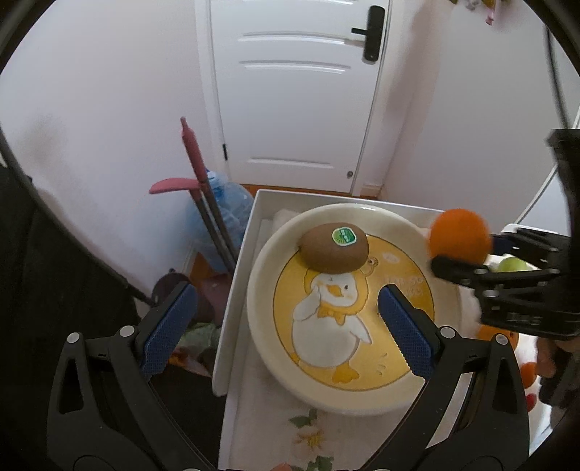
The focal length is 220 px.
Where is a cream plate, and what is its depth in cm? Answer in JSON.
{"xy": [276, 370], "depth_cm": 12.3}
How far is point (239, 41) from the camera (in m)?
0.701
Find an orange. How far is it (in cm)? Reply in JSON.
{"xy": [459, 235], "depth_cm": 13.5}
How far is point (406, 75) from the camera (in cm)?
73.1
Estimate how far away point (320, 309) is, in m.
0.181
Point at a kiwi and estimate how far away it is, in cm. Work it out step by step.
Pixel: (334, 250)
Edge pixels: (298, 250), (369, 247)
Size in the image = sqrt((369 - 298)^2 + (250 - 247)^2) = 71 px
Physical size: about 6.4 cm
Depth = focal length * physical size / size in the image = 220 * 6.4 / 71 = 19.8 cm
